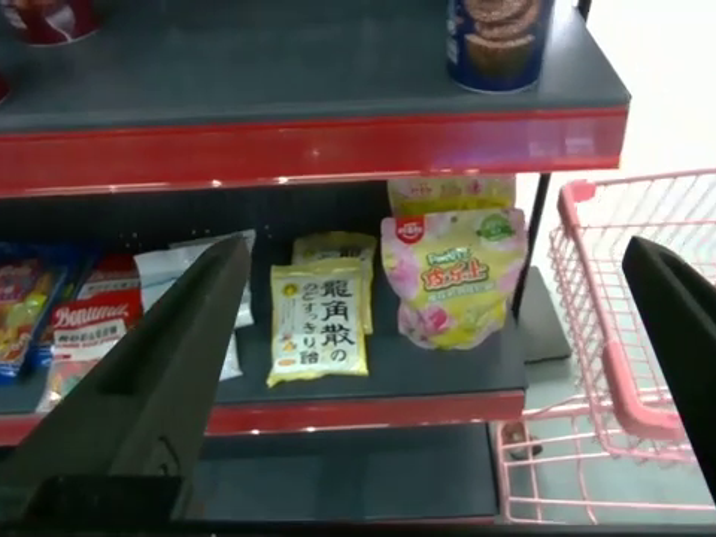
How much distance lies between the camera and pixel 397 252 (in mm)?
583

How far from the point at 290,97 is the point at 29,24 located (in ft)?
0.770

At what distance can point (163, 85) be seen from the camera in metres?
0.353

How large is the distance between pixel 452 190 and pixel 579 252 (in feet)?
0.577

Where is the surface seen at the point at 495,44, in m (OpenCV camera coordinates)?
(0.085, -0.137, 0.290)

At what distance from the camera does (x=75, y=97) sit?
1.149 feet

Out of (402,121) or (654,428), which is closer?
(402,121)

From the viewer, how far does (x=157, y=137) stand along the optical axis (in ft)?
1.052

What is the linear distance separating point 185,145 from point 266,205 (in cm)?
49.5

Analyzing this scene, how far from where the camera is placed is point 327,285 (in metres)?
0.723

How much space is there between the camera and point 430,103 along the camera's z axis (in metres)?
0.311

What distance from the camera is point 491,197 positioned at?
0.626m

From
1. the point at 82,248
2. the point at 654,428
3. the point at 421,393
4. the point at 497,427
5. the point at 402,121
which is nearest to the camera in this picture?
the point at 402,121

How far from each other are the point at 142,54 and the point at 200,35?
0.051 m

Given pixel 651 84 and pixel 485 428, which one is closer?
pixel 485 428

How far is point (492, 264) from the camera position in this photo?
59.0cm

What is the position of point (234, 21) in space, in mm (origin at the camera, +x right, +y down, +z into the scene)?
(-105, -215, 432)

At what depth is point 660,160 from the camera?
154.7 centimetres

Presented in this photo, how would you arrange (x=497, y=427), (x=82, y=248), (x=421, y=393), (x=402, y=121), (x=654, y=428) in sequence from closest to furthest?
(x=402, y=121) < (x=654, y=428) < (x=421, y=393) < (x=82, y=248) < (x=497, y=427)

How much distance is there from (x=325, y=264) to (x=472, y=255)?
24.5cm

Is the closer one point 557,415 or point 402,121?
point 402,121

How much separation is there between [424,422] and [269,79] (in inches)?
19.71

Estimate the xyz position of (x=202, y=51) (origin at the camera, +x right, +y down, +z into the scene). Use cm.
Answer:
(-12.0, -17.0, 39.1)
